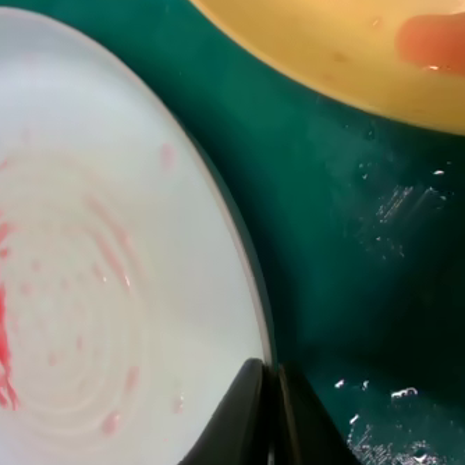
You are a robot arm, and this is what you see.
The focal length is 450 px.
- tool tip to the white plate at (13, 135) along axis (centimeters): 7.1
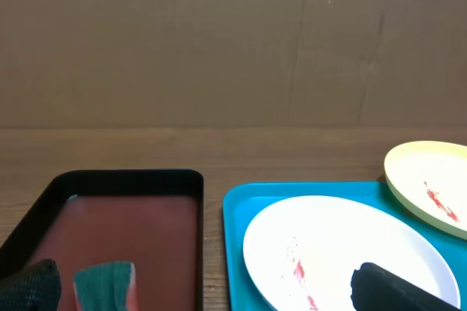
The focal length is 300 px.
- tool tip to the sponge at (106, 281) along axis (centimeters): 11.4
